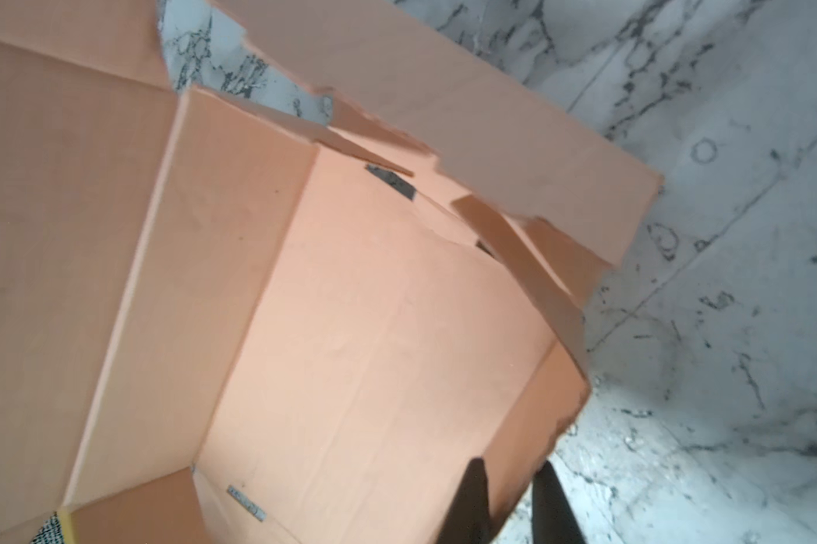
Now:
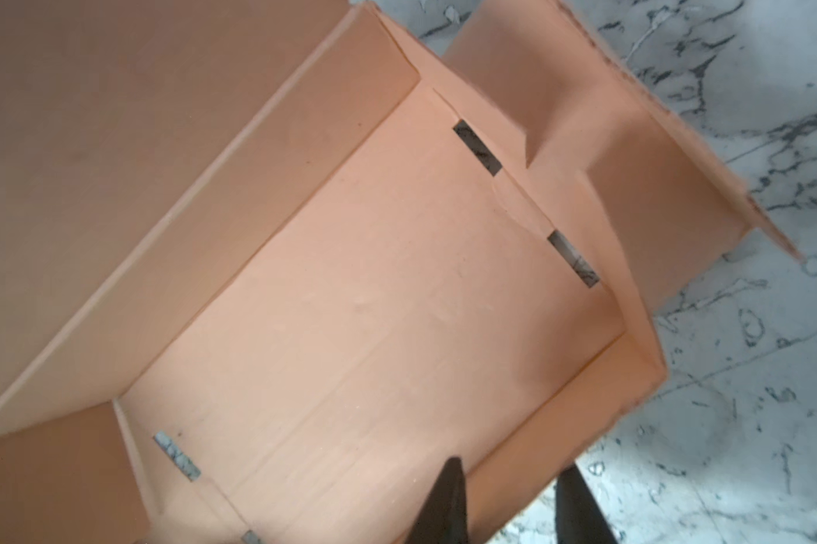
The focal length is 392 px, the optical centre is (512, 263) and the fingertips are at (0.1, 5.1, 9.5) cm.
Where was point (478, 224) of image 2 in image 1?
[411, 251]
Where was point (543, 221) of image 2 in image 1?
[466, 231]
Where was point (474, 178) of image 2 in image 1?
[396, 208]
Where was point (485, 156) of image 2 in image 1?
[399, 184]
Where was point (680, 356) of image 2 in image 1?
[608, 294]
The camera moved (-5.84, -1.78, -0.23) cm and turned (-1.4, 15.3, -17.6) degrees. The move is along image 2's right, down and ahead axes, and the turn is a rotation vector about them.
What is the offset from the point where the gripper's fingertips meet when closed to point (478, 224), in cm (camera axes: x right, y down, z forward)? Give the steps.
Match in image 1: (411, 251)
Lens distortion: small
With the camera's turn undone = (411, 251) rotated by (1.4, -15.3, 17.6) degrees = (301, 189)
Parallax in x = 301 - 478 = -177 px
Pixels from centre = 301 - 512 = -211 px
Depth = (focal length * move right - pixels from centre * move ahead) / parallax = (392 * (-5.84) - (-211) * (-0.23)) / (-177) = (-2289.28 - 48.53) / (-177) = -2337.81 / (-177) = 13.2 cm
Right of the camera = (x - centre x) * depth / focal length = (478 - 512) * 13.2 / 392 = -1.1 cm
Down from the camera = (y - centre y) * depth / focal length = (224 - 263) * 13.2 / 392 = -1.3 cm
Offset = (right, down, depth) - fingertips = (-1.1, -1.3, 13.2) - (0.1, 5.1, 9.5) = (-1.2, -6.4, 3.7) cm
If I closed now, would that point be between the fingertips? no
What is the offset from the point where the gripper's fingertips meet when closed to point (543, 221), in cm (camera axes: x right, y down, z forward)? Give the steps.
Match in image 1: (466, 231)
Lens distortion: small
With the camera's turn undone = (466, 231) rotated by (1.4, -15.3, 17.6) degrees = (370, 189)
Parallax in x = 370 - 543 = -173 px
Pixels from centre = 370 - 512 = -142 px
Depth = (focal length * move right - pixels from centre * move ahead) / parallax = (392 * (-5.84) - (-142) * (-0.23)) / (-173) = (-2289.28 - 32.66) / (-173) = -2321.94 / (-173) = 13.4 cm
Right of the camera = (x - centre x) * depth / focal length = (543 - 512) * 13.4 / 392 = 1.1 cm
Down from the camera = (y - centre y) * depth / focal length = (221 - 263) * 13.4 / 392 = -1.4 cm
Offset = (right, down, depth) - fingertips = (1.1, -1.4, 13.4) - (0.1, 5.1, 9.5) = (1.0, -6.5, 3.9) cm
If I closed now, would that point be between the fingertips? no
